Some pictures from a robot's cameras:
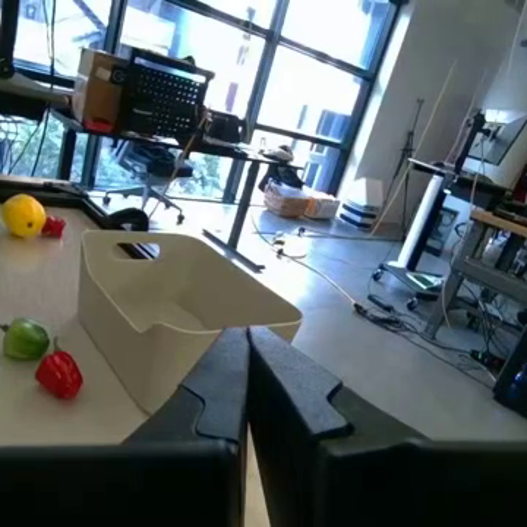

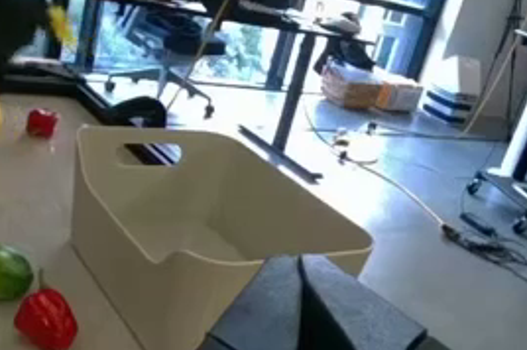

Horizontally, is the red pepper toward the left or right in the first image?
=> Left.
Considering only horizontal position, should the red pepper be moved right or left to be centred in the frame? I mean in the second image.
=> Right.
